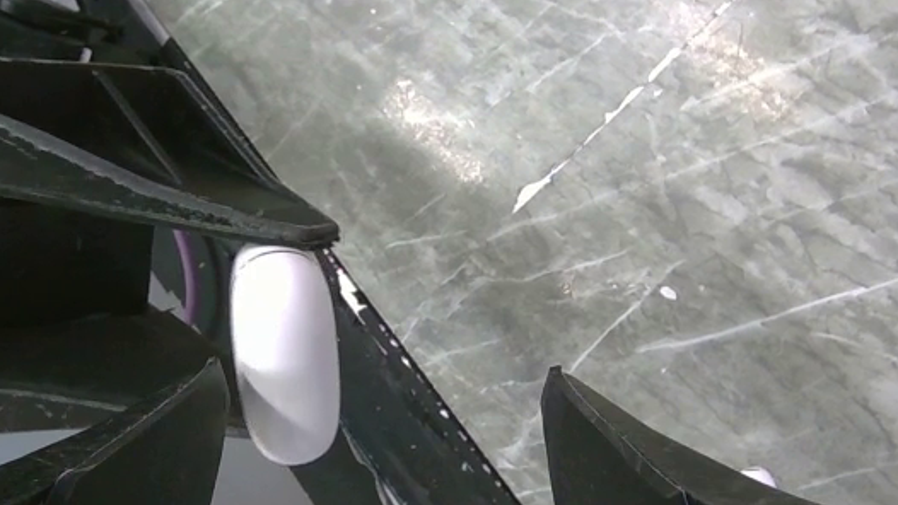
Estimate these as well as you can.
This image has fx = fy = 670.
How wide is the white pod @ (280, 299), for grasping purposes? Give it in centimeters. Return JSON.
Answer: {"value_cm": 2.3}
